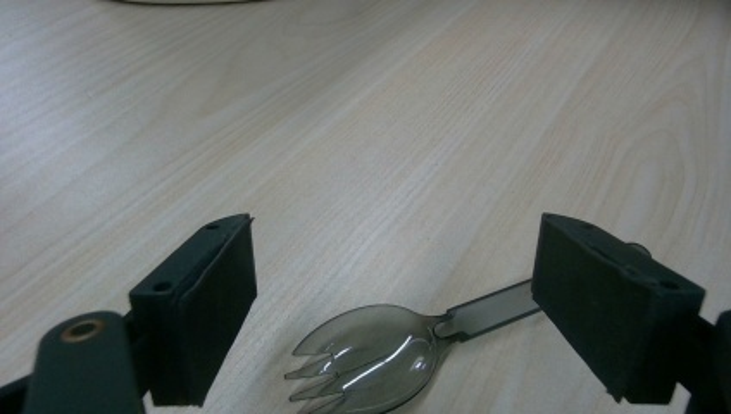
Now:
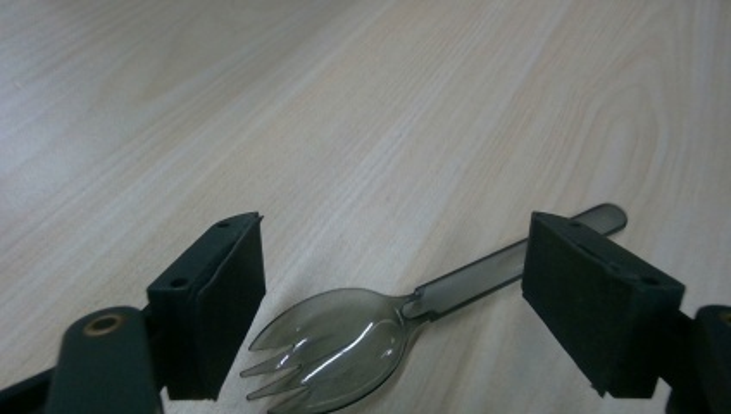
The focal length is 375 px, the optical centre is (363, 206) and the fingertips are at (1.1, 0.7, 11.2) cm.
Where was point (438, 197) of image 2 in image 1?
[470, 225]
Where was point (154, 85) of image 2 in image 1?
[210, 102]
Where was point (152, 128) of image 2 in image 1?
[208, 142]
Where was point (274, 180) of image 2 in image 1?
[318, 198]
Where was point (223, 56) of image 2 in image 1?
[274, 78]
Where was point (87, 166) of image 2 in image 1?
[148, 173]
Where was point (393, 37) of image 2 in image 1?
[433, 70]
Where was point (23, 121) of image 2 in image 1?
[93, 128]
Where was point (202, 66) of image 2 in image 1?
[254, 87]
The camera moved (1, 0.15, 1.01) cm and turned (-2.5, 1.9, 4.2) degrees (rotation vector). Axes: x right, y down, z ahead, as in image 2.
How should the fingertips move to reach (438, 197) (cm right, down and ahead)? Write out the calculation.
In image 1: (470, 225)
Lens distortion: small
Without the rotation = (470, 225) rotated by (2.5, -1.9, -4.2) degrees = (457, 201)
Parallax in x = 457 − 438 = 19 px
Pixels from centre = 457 − 363 = 94 px
Depth = (focal length × move right − pixels from centre × move ahead) ÷ parallax = (375 × 1 − 94 × 1.01) ÷ 19 = (375 − 94.94) ÷ 19 = 280.06 ÷ 19 = 14.7 cm
Right of the camera = (x − centre x) × depth ÷ focal length = (438 − 363) × 14.7 ÷ 375 = 2.9 cm
Down from the camera = (y − centre y) × depth ÷ focal length = (197 − 206) × 14.7 ÷ 375 = -0.4 cm
Offset = (right, down, depth) − fingertips = (2.9, -0.4, 14.7) − (1.1, 0.7, 11.2) = (1.8, -1.1, 3.5) cm
Is that point where the fingertips would close? no
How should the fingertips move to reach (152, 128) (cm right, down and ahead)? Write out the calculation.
In image 1: (208, 142)
Lens distortion: small
Without the rotation = (208, 142) rotated by (2.5, -1.9, -4.2) degrees = (187, 136)
Parallax in x = 187 − 152 = 35 px
Pixels from centre = 187 − 363 = -176 px
Depth = (focal length × move right − pixels from centre × move ahead) ÷ parallax = (375 × 1 − (-176) × 1.01) ÷ 35 = (375 − (-177.76)) ÷ 35 = 552.76 ÷ 35 = 15.8 cm
Right of the camera = (x − centre x) × depth ÷ focal length = (152 − 363) × 15.8 ÷ 375 = -8.9 cm
Down from the camera = (y − centre y) × depth ÷ focal length = (128 − 206) × 15.8 ÷ 375 = -3.3 cm
Offset = (right, down, depth) − fingertips = (-8.9, -3.3, 15.8) − (1.1, 0.7, 11.2) = (-10.0, -4.0, 4.6) cm
Is that point where the fingertips would close? no
